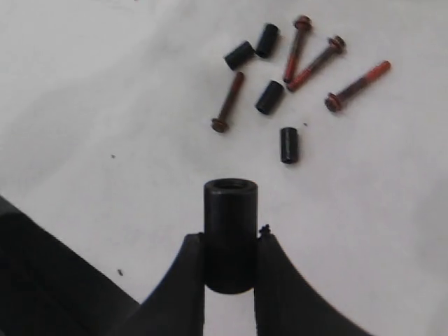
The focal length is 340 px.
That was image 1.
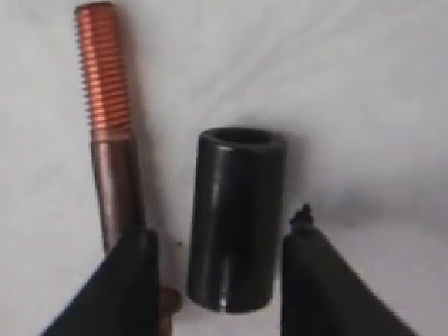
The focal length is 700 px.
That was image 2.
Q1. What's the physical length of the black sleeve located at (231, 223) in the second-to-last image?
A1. 37mm.

